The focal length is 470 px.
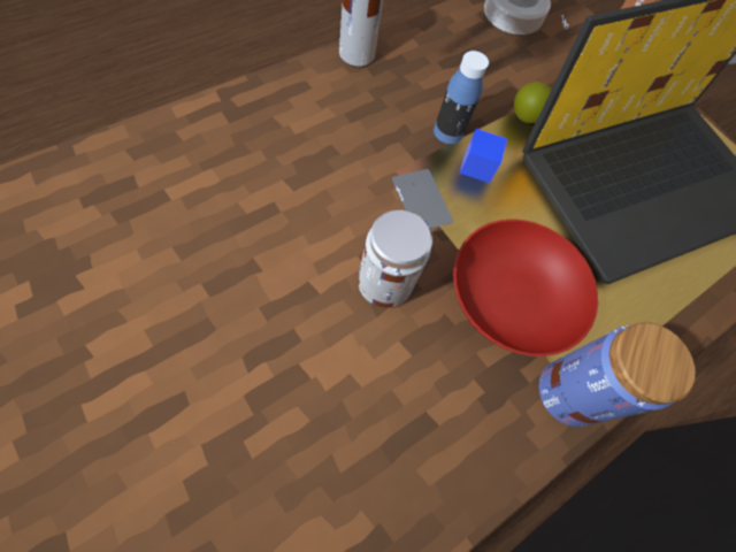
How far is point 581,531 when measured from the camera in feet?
3.07

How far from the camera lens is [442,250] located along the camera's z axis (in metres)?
0.57

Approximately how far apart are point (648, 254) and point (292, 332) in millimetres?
453

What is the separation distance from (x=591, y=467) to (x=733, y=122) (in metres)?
1.45

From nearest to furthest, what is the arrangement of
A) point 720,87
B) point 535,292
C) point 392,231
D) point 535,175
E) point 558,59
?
point 392,231 < point 535,292 < point 535,175 < point 558,59 < point 720,87

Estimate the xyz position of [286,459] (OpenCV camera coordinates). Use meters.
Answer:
(-0.080, 0.180, 0.458)

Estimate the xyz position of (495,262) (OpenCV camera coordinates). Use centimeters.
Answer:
(15.5, -1.6, 56.9)

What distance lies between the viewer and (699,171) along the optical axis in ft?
2.16

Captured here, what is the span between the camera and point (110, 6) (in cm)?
164.1

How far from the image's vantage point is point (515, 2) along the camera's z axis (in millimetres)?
727

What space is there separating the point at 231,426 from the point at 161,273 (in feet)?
0.62

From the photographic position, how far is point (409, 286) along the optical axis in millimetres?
489

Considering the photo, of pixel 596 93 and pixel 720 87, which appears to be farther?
pixel 720 87

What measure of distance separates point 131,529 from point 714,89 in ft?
7.54

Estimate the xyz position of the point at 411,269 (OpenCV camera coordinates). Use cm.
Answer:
(4.1, -0.6, 44.8)

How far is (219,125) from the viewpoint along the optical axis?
0.61m

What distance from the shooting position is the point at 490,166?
0.60 m

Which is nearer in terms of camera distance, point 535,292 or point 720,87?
point 535,292

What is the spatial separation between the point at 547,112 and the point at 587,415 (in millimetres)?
360

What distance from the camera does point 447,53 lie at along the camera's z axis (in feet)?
2.36

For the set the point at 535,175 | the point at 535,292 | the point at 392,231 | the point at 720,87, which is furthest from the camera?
the point at 720,87

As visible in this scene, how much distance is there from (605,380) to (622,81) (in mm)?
400
